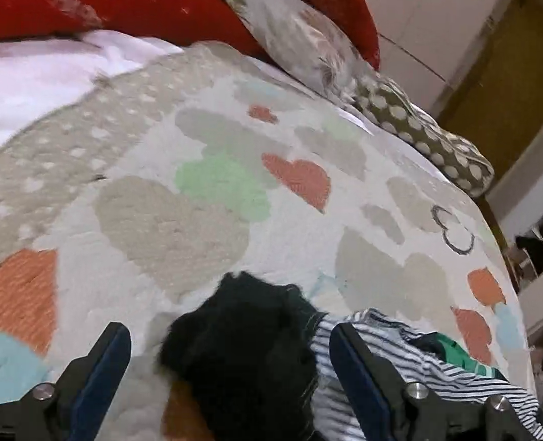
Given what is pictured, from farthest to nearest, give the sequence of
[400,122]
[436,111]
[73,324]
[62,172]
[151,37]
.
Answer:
[436,111] > [400,122] > [151,37] > [62,172] > [73,324]

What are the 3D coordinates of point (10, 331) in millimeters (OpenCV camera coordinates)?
(-142, 59, 120)

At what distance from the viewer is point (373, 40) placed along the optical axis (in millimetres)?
845

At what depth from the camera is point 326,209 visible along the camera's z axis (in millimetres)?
347

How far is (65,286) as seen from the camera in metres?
0.161

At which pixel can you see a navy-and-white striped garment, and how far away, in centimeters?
(396, 346), 20.1 centimeters

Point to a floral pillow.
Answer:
(285, 22)

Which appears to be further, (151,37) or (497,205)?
(497,205)

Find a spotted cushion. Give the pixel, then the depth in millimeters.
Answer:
(422,139), 675 millimeters

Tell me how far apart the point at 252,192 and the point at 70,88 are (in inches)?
10.78

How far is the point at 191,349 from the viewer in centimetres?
16.1

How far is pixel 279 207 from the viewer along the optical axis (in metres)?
0.312

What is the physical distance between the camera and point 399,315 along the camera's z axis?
282 millimetres

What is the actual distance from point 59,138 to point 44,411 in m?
0.268

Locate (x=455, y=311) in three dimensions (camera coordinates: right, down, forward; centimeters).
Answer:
(23.7, 10.8, 33.6)

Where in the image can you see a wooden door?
[509, 88]

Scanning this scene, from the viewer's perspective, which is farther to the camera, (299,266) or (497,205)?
(497,205)

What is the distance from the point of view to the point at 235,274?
23.0cm

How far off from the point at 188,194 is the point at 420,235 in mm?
326

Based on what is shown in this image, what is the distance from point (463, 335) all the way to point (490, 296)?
0.150m

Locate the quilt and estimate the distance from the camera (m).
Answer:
[152,226], 0.226 m

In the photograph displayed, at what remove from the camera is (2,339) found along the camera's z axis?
114 mm
